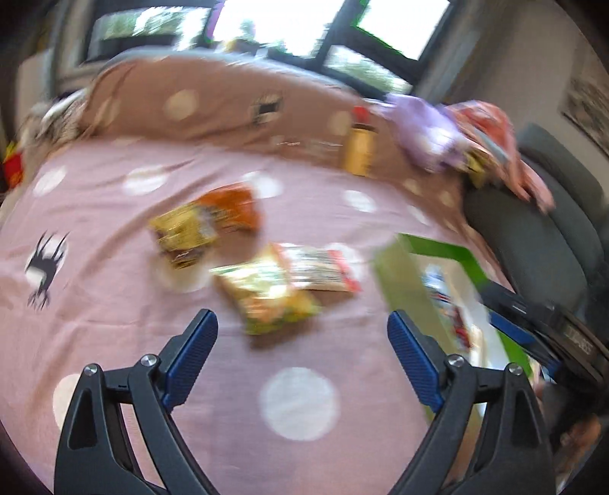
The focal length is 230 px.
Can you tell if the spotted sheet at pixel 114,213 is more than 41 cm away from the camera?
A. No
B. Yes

A

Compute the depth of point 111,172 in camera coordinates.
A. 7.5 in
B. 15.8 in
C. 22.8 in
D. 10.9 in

D

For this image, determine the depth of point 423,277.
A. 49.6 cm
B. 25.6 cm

B

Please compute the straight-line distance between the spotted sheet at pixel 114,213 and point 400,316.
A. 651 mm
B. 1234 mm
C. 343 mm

C

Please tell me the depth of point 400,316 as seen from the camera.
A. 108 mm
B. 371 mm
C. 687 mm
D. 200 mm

A

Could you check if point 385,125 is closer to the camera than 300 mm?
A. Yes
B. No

B

